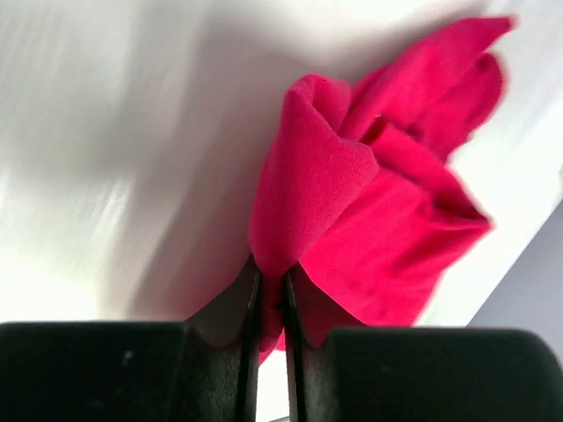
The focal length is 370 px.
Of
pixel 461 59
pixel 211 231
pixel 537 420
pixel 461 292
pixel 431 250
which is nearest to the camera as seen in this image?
pixel 537 420

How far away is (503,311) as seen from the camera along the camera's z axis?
74.9 cm

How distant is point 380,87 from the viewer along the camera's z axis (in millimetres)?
176

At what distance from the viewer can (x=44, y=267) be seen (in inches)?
5.43

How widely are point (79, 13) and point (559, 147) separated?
1.776 ft

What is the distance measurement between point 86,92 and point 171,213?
6.0cm

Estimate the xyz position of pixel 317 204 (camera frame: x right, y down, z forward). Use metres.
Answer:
(0.013, -0.002, 0.137)

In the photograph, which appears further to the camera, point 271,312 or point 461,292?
point 461,292

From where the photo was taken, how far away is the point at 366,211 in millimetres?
205

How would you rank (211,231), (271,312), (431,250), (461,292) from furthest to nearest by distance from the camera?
(461,292), (431,250), (211,231), (271,312)

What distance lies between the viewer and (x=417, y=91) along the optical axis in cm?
19.7

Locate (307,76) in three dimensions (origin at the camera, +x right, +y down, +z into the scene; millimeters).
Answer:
(10, -52, 144)

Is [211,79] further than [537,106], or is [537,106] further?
[537,106]

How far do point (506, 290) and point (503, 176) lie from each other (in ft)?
1.552

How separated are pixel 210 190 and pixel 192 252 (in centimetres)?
3.4

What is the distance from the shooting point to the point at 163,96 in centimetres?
13.3

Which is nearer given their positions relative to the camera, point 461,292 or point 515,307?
point 461,292

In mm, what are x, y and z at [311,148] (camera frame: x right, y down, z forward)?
(10, -22, 130)

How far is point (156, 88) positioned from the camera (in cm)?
13.0

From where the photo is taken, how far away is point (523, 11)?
0.822 ft

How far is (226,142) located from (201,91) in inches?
0.99

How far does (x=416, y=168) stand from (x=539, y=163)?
1.050 feet

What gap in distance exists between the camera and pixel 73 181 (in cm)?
12.9
